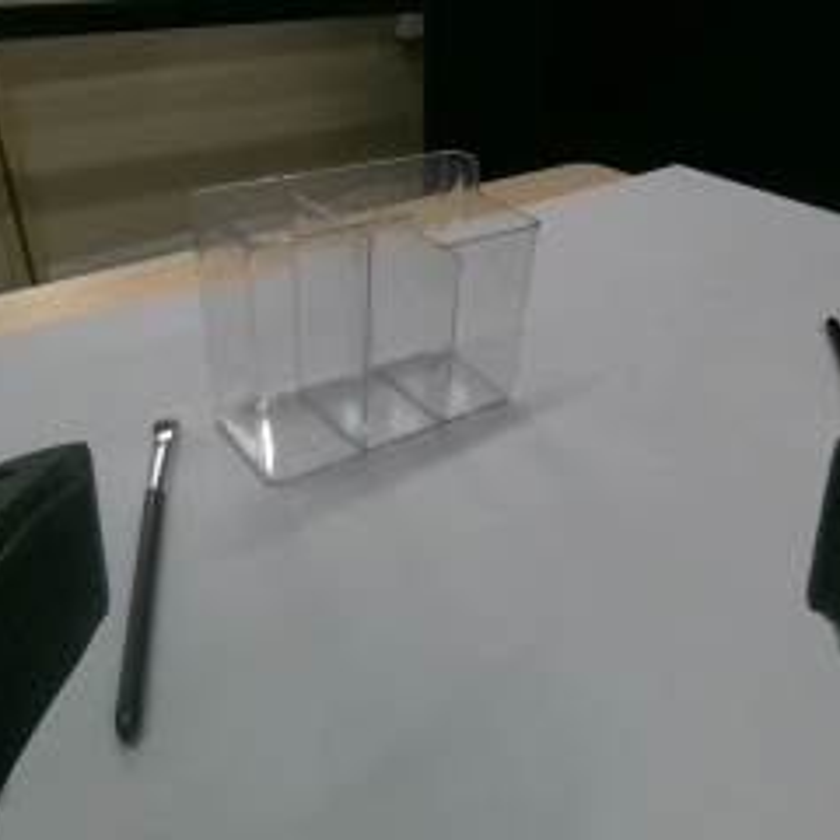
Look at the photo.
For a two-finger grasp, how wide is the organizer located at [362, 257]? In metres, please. 0.132
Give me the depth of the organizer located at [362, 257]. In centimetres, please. 26.2
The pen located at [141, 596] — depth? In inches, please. 9.7
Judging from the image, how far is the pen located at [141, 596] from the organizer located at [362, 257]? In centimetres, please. 13.5
